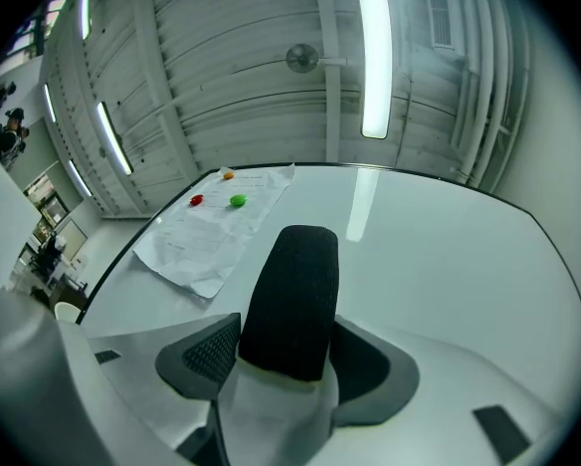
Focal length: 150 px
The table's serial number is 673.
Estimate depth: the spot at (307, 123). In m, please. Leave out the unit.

1.198

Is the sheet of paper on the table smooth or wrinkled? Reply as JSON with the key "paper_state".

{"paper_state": "wrinkled"}

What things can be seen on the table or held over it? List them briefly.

Paper, three small colourful pieces, a block, gripper fingers

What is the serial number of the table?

673

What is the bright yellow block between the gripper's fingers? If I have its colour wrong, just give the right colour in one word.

Black

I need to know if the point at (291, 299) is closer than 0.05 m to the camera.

No

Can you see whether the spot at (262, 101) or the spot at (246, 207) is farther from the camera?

spot at (262, 101)

